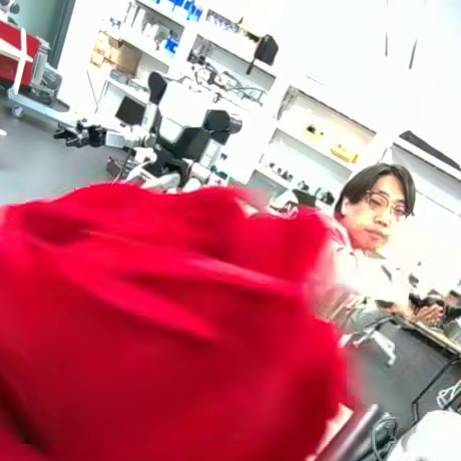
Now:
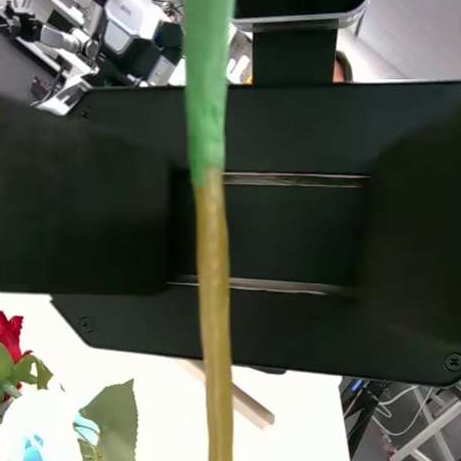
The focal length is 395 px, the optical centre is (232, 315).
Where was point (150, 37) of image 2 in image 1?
[200, 125]
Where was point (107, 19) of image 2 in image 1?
[161, 115]
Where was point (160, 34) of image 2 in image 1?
[209, 120]
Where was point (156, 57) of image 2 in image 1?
[206, 140]
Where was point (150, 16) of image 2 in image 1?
[198, 108]
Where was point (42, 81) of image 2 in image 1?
[116, 159]
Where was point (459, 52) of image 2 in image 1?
out of view
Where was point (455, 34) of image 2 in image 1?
out of view
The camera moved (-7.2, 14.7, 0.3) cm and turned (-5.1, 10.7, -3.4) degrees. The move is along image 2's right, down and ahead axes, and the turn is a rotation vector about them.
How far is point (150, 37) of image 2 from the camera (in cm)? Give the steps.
Same point in image 1: (200, 125)
Lens distortion: too large to triangulate
Depth by eye ≈ 175.3 cm
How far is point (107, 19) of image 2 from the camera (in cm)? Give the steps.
Same point in image 1: (161, 115)
Lens distortion: too large to triangulate
Depth by eye ≈ 178.0 cm
